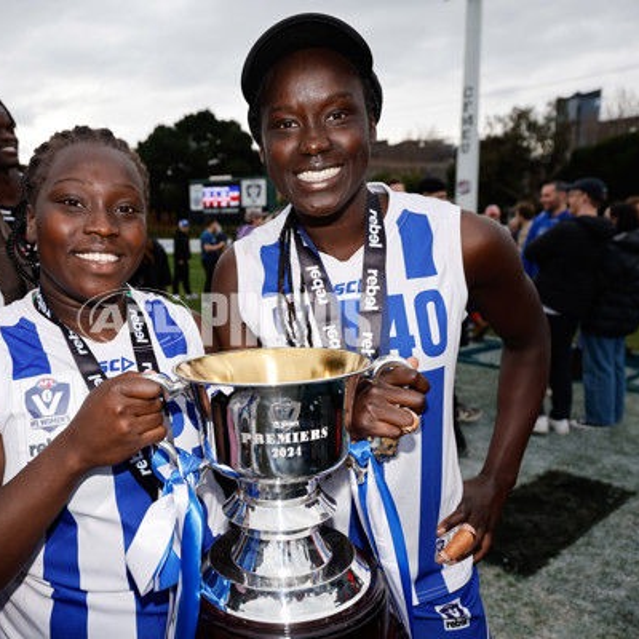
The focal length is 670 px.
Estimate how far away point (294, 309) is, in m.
1.067
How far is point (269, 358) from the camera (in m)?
0.821
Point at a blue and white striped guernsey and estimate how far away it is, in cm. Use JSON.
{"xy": [411, 334], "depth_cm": 105.7}
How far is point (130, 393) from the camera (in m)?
0.695
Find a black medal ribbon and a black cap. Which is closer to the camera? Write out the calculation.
Black medal ribbon: pixel (99, 376), depth ≈ 89.2 cm
Black cap: pixel (307, 40), depth ≈ 99.6 cm
Comparison: 89.2 < 99.6
Closer: black medal ribbon
